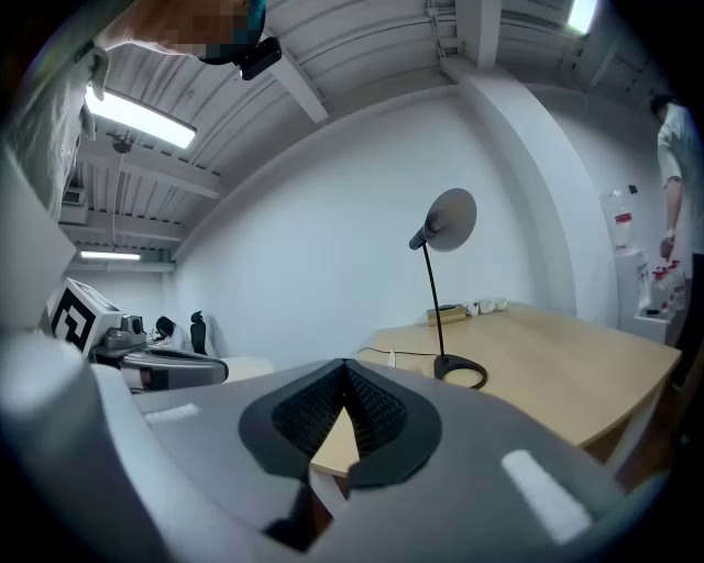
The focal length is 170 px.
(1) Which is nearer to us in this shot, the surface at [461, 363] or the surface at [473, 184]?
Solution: The surface at [461, 363].
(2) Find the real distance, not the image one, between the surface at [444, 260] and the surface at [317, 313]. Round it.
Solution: 3 ft.
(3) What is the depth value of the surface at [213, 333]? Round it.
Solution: 7 ft.
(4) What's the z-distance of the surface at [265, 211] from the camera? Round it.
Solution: 5 ft.
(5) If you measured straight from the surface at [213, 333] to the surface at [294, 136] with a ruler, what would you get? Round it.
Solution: 9 ft.
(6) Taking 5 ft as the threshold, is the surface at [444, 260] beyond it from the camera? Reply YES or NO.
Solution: NO.
